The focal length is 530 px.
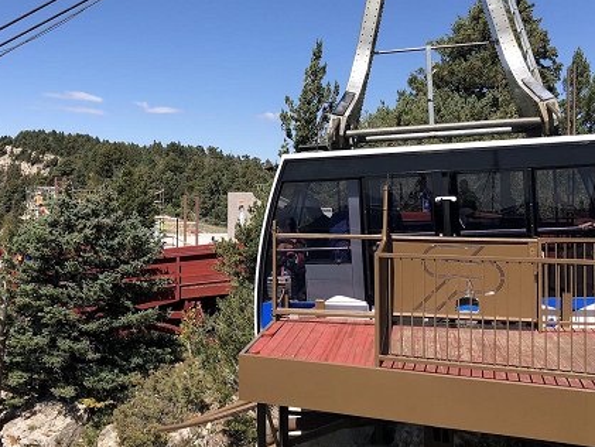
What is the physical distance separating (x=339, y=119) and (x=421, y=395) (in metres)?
4.01

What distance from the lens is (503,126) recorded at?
7.04 metres

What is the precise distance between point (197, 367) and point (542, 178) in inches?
416

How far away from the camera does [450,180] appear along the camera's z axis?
6089 millimetres

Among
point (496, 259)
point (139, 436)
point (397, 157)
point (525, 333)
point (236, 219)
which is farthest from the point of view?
point (236, 219)

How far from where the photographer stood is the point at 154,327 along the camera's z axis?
53.8 ft

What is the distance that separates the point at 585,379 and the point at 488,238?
6.99 feet

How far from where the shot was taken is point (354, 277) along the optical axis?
6250 millimetres

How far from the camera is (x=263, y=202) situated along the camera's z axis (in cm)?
1508

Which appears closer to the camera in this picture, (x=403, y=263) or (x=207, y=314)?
(x=403, y=263)

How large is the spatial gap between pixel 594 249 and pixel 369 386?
2.76 m

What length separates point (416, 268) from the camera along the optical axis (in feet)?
17.0

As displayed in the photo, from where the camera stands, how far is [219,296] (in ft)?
61.4

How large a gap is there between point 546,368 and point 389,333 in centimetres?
109

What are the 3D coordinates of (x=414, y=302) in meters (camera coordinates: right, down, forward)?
(1.08, 0.73, 5.19)

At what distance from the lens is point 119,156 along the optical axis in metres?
68.5

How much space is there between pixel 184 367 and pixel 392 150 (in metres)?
10.5

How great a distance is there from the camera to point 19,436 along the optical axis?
1376 centimetres

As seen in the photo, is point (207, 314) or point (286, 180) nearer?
point (286, 180)

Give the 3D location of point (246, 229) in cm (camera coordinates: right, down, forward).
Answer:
(-150, 18, 1522)

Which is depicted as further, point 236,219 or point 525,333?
point 236,219

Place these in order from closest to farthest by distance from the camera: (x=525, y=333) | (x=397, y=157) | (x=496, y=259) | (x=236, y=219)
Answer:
(x=496, y=259) → (x=525, y=333) → (x=397, y=157) → (x=236, y=219)

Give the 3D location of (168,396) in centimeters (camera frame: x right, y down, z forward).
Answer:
(-328, 437, 1331)
